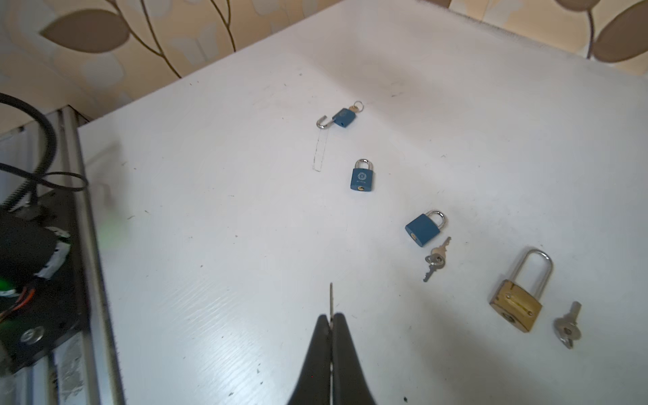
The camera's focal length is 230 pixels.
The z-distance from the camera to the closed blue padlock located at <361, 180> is 26.8 centimetres.
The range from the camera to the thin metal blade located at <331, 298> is 21.6 centimetres.
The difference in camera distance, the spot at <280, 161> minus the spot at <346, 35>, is -15.6 centimetres.
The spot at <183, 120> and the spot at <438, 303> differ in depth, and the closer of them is the spot at <438, 303>.
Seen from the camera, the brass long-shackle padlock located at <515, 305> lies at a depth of 19.0 centimetres.
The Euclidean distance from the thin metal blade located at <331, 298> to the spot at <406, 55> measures 40.3 centimetres.
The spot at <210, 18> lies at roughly 46.5 centimetres from the camera.
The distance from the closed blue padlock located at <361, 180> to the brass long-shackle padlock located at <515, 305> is 17.6 centimetres.
